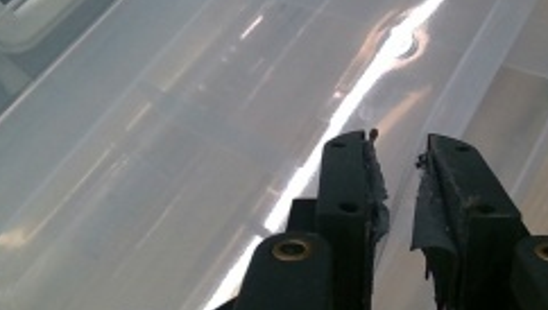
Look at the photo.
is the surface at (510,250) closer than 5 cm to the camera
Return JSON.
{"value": false}
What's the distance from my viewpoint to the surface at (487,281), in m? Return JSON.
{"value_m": 0.073}
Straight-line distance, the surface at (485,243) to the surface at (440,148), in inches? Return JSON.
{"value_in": 1.2}
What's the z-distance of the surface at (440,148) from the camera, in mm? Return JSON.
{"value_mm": 98}
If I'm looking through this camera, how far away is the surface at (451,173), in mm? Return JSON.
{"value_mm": 87}
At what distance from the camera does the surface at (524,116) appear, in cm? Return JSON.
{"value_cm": 29.2}
